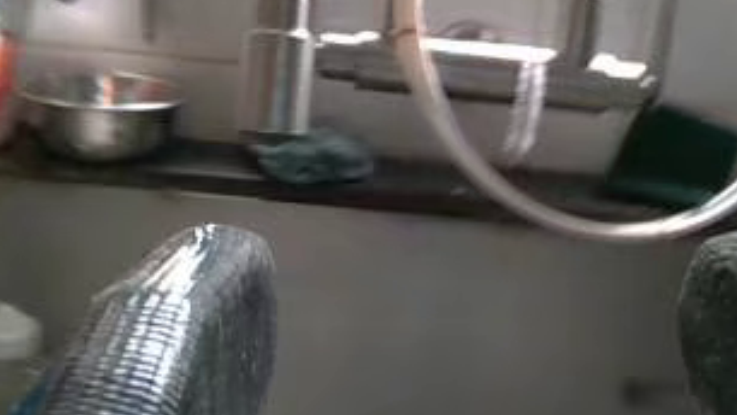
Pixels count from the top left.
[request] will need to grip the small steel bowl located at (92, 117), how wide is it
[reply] The span of the small steel bowl located at (92, 117) from edge to edge is 8 centimeters.
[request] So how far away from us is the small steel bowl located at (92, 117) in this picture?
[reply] The distance between the lens and the small steel bowl located at (92, 117) is 50 centimeters.
